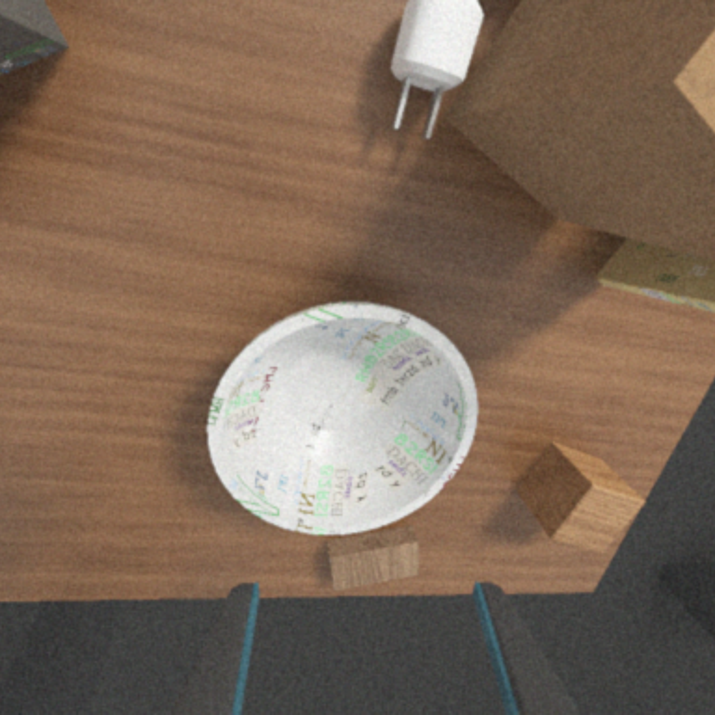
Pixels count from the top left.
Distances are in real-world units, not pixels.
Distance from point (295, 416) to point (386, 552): 10.6 cm
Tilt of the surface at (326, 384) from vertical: 90 deg
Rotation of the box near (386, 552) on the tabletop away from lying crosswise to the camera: 3 deg
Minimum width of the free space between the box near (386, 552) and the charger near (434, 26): 21.4 cm
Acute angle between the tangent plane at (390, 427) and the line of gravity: 46 deg
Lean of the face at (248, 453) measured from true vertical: 30 deg
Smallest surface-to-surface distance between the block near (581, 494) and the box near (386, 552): 6.8 cm
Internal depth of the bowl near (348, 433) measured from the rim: 3.8 cm
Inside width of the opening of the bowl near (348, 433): 10.2 cm
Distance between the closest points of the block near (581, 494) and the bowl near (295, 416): 8.2 cm
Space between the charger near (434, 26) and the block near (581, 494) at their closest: 18.6 cm
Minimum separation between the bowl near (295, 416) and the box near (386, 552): 5.7 cm
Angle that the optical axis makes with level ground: 63 deg
